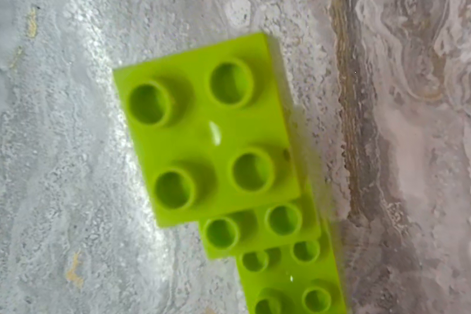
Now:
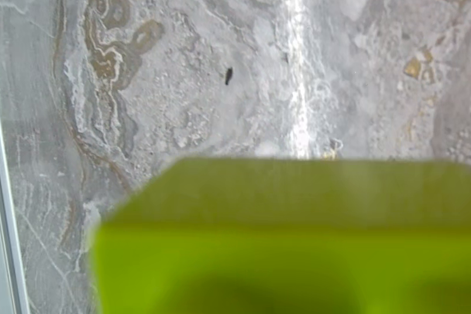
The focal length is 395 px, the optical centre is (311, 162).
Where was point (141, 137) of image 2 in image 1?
out of view
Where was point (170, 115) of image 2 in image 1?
out of view
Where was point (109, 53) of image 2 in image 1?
out of view
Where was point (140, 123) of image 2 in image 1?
out of view
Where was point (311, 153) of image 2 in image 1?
out of view
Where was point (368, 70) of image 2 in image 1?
out of view
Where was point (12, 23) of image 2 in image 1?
out of view
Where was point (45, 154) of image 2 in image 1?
out of view
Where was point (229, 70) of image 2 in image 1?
out of view
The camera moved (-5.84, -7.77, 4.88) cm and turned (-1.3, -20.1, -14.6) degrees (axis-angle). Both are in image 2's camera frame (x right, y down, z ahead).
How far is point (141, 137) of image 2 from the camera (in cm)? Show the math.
Same point in image 1: out of view, so can't triangulate
Depth by eye ≈ 18.0 cm
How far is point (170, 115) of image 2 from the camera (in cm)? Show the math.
Same point in image 1: out of view, so can't triangulate
Depth by eye ≈ 16.9 cm
